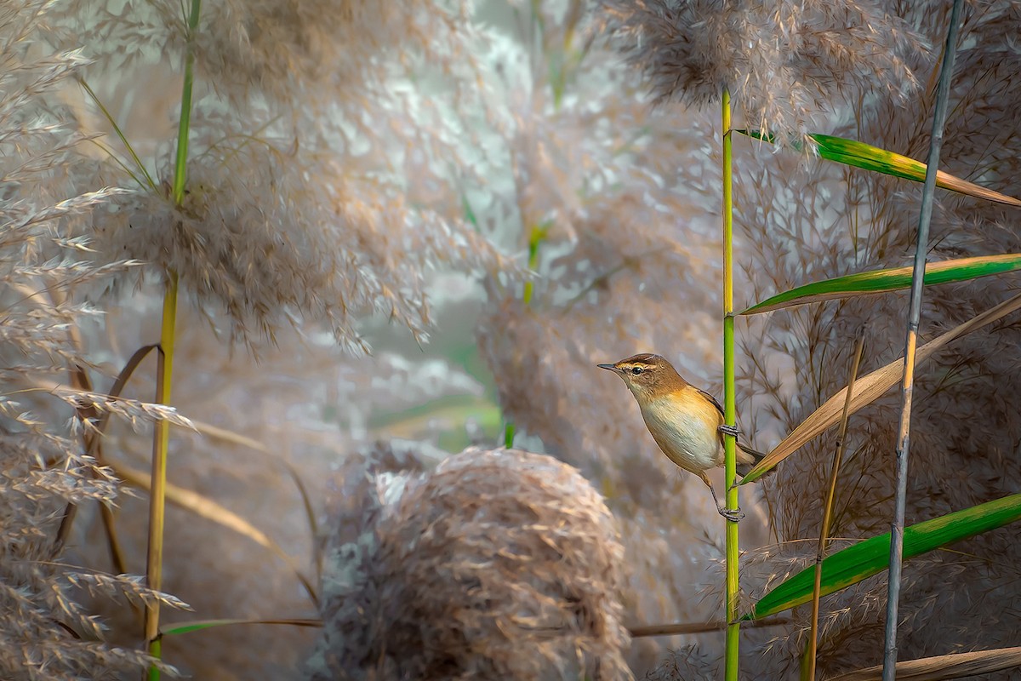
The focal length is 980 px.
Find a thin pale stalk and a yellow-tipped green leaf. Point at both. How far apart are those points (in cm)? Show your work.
Thin pale stalk: pixel (698, 627), depth ≈ 62.6 cm
Yellow-tipped green leaf: pixel (233, 622), depth ≈ 55.0 cm
Difference in the image plane ≈ 27.7 cm
Depth difference = 62.6 − 55.0 = 7.6 cm
Straight-line distance = √(difference in the image plane² + depth difference²) = √(27.7² + 7.6²) = 28.7 cm
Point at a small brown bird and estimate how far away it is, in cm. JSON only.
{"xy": [682, 419], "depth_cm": 47.8}
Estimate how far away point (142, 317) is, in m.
0.831
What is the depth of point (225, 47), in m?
0.619
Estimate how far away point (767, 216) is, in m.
0.661
